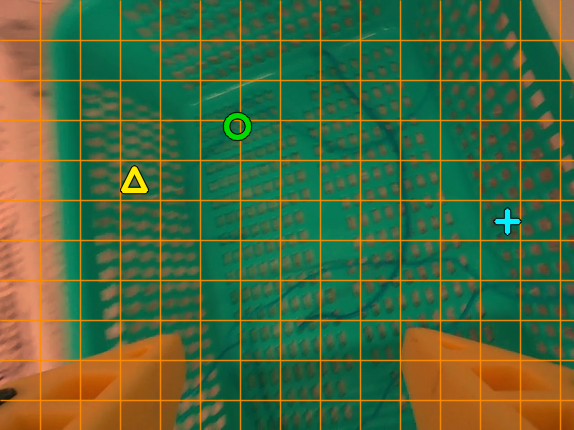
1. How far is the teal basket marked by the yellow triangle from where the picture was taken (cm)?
~23.6 cm
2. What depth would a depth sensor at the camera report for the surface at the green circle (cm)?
~28.8 cm
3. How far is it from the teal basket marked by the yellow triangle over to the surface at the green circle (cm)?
~9.5 cm
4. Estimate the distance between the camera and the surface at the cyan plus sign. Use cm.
~19.9 cm
